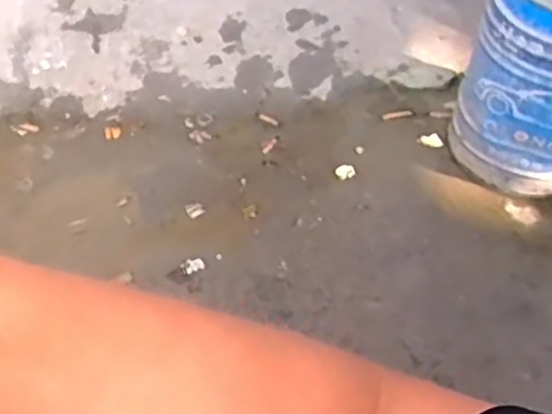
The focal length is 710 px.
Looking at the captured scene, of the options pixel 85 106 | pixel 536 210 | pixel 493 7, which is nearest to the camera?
pixel 493 7

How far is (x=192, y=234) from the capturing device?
47.71 inches

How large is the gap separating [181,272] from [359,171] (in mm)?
390

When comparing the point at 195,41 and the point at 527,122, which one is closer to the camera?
the point at 527,122

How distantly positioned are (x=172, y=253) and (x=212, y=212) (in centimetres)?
11.6

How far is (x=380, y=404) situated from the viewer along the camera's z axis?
10.95 inches

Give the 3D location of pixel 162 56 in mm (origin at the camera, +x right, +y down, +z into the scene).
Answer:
(-242, -317, 1502)

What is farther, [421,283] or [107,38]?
[107,38]

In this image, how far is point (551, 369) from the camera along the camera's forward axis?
106.6 cm

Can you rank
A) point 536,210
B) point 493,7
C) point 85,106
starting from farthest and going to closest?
1. point 85,106
2. point 536,210
3. point 493,7

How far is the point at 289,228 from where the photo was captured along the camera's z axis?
1.238 metres

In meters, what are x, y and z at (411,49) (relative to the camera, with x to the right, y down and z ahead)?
(0.295, -0.349, 1.664)

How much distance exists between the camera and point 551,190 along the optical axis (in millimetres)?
1304

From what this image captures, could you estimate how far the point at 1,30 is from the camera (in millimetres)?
1522

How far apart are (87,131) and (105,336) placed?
121.1cm

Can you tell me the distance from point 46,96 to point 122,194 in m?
0.337

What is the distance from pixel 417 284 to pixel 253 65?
1.948 feet

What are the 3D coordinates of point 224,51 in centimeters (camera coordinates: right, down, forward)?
(-11.2, -32.7, 151.8)

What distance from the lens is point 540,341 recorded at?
3.610ft

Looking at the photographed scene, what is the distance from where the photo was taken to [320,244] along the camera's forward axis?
1205 mm

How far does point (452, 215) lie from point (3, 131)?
0.871 metres

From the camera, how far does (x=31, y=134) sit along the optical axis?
137.8 cm

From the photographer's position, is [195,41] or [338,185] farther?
[195,41]
